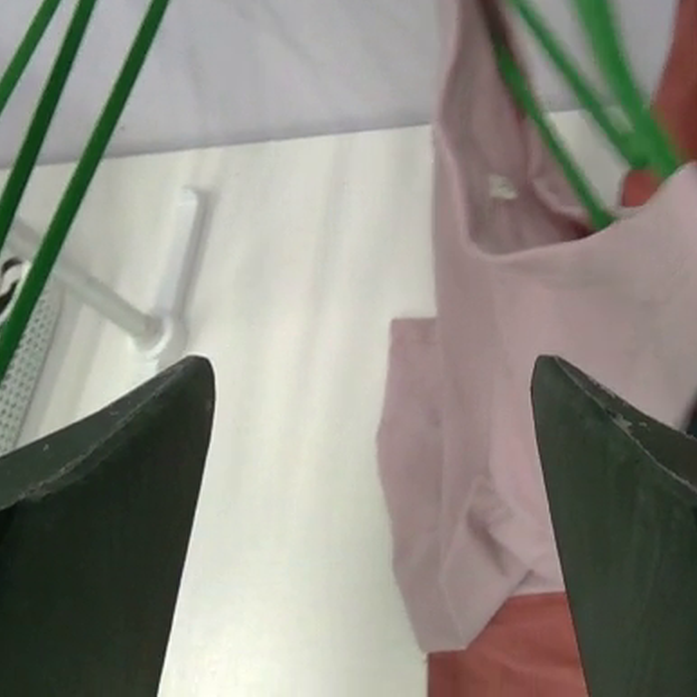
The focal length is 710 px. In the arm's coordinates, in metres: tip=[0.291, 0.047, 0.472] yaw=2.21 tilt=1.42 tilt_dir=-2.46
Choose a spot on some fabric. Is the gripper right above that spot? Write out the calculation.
Fabric: at (475, 533)
Where the gripper would land: (548, 604)
Gap right in the image: about -0.040 m
Gap up in the image: about 0.040 m
Image right, in the arm's axes = (cos(yaw), sin(yaw)) = (cos(2.21), sin(2.21)) = (-0.597, 0.803)
Image up, in the arm's axes = (-sin(yaw), cos(yaw)) = (-0.803, -0.597)
Move = gap right * image right + gap up * image up = -0.040 * (-0.597, 0.803) + 0.040 * (-0.803, -0.597) = (-0.008, -0.056) m
New position = tip + move = (0.291, 0.047) + (-0.008, -0.056) = (0.283, -0.009) m
Length of the move = sqrt((-0.008)^2 + (-0.056)^2) = 0.057 m
Lined up (within 0.02 m)? 0.057 >= 0.02, so no
